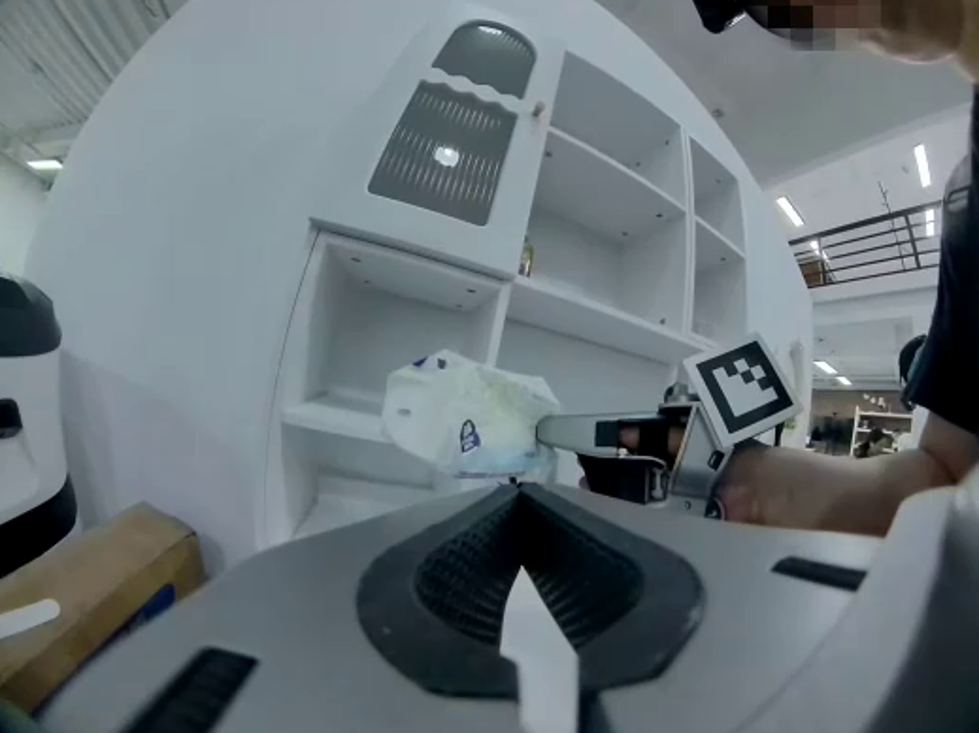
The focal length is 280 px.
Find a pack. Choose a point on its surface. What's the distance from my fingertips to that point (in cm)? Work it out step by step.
Where the fingertips would meet: at (530, 468), depth: about 11.0 cm
Pack: at (457, 413), depth: about 20.3 cm
Forward = object depth - fingertip depth = 20.3 - 11.0 = 9.3 cm
Right of the fingertips: about -4.7 cm
Down from the fingertips: about 0.3 cm
Distance = sqrt(forward^2 + right^2 + down^2) = sqrt(9.3^2 + (-4.7)^2 + 0.3^2) = 10.4 cm
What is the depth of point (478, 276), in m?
0.40
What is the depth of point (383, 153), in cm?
35.3
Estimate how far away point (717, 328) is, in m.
0.72
